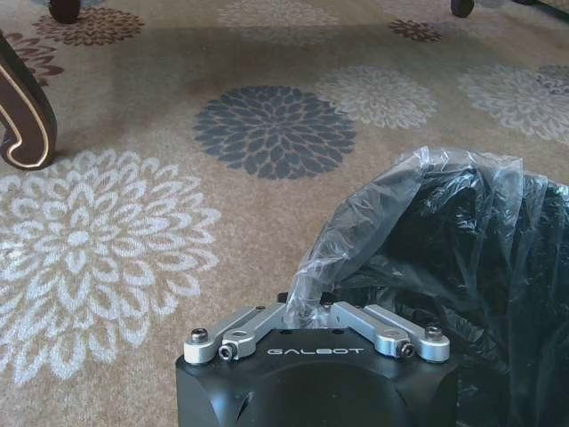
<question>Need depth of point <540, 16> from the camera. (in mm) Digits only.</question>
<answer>1614</answer>
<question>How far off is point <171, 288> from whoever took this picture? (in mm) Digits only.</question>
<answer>520</answer>
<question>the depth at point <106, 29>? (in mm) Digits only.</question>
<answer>1073</answer>
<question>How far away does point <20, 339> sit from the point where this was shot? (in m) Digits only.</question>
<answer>0.451</answer>
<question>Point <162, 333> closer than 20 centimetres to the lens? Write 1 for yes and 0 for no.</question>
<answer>0</answer>
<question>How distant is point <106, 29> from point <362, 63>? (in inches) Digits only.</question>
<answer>31.5</answer>
